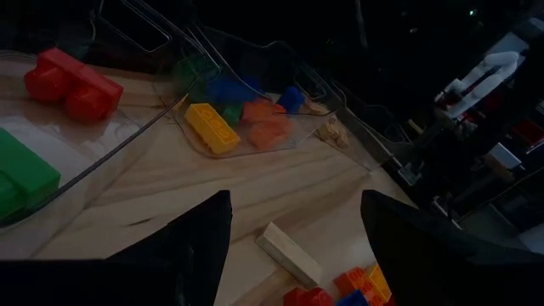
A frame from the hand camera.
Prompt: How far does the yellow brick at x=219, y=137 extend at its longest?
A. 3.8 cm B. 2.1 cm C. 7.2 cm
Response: C

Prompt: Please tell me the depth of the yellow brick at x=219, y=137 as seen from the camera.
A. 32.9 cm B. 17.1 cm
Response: A

